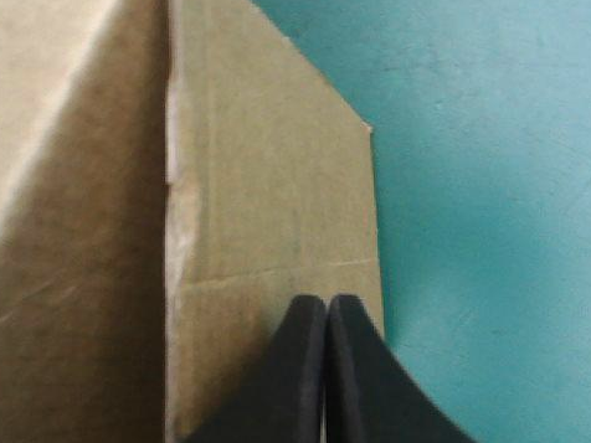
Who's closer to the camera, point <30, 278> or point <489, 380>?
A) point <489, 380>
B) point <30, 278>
B
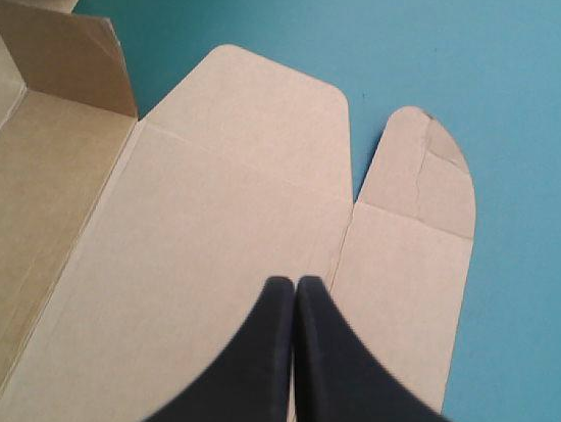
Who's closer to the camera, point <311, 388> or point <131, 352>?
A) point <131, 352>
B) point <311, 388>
B
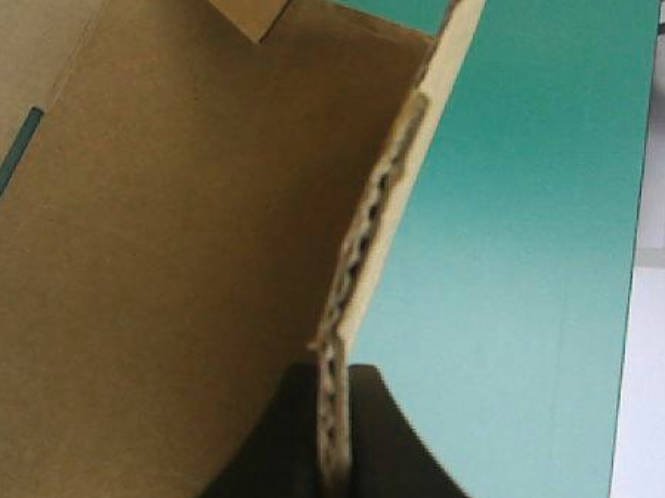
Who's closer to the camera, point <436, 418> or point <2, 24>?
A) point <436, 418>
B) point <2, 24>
B
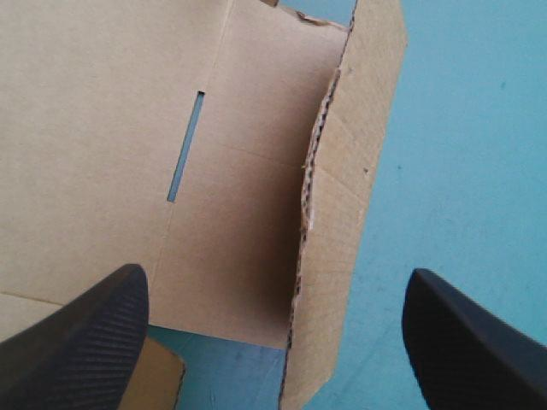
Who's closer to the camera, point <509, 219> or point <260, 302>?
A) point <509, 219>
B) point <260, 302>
B
